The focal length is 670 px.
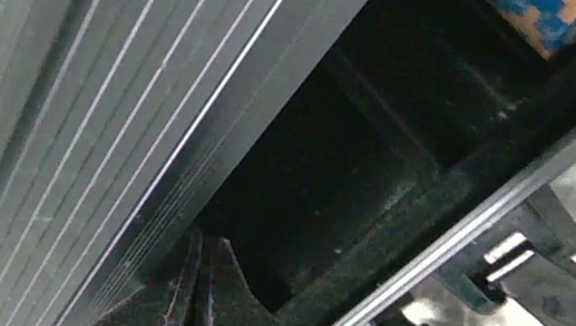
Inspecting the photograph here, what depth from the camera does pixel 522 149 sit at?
0.560 feet

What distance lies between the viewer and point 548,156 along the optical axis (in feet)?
0.534

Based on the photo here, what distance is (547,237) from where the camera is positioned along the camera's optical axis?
18.3 centimetres

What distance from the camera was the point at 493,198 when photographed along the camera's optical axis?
17.4 centimetres

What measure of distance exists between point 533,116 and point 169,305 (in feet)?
0.351

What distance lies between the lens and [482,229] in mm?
178

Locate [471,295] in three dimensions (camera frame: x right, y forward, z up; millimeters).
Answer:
(52, 197, -38)

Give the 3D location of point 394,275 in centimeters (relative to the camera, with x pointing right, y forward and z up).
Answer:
(3.0, 19.3, -3.2)

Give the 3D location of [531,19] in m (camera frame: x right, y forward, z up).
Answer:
(0.057, 0.162, 0.034)

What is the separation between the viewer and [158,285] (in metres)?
0.109

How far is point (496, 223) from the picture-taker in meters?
0.177

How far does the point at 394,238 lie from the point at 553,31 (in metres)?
0.071

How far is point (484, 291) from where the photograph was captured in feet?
0.631

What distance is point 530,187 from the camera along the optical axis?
0.169m
